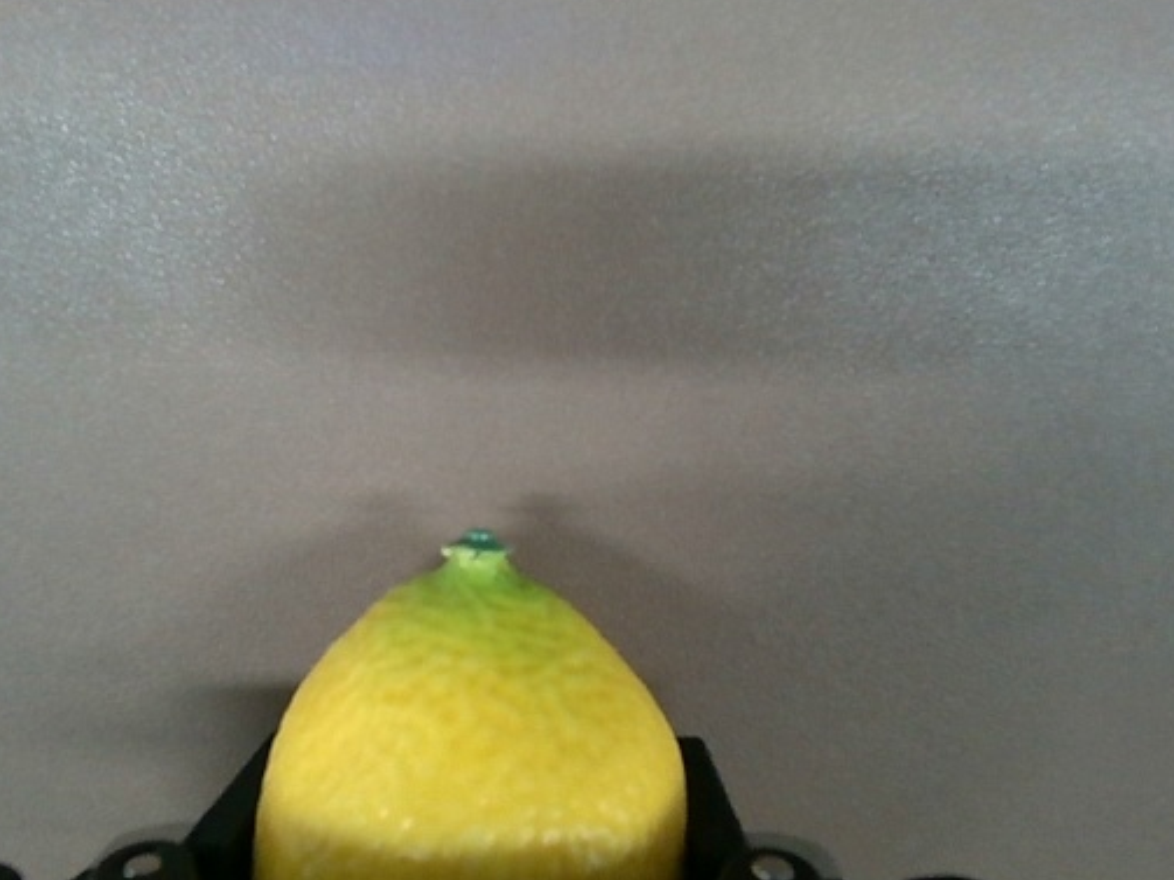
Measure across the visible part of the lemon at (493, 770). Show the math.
Physical size ≈ 5.5 cm
Edges: (267, 770), (680, 770)
Size in the image = 680 − 267 = 413 px
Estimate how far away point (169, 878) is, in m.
0.108
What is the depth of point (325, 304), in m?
0.139
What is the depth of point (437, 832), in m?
0.105
